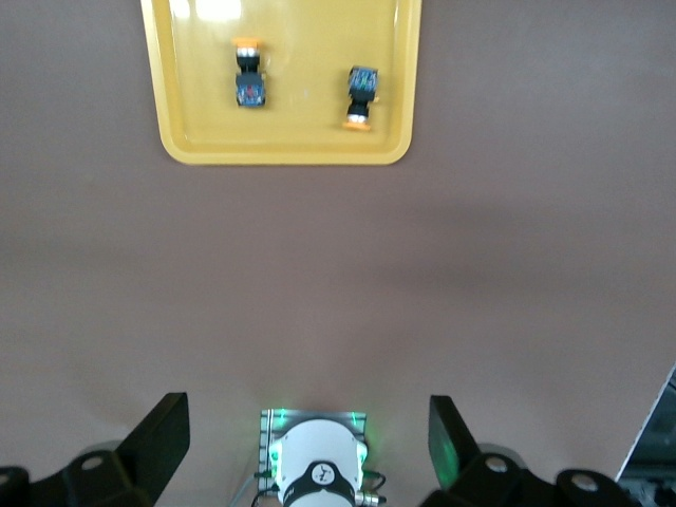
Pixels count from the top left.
Prompt: Report the depth value at the surface at (612, 283). Use m.
Response: 0.701

Prompt: Camera-to-surface at (536, 102) range (m)?
Response: 0.578

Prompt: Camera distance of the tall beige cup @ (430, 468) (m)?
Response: No tall beige cup visible.

Prompt: Locate the yellow tray with one point.
Response: (306, 128)

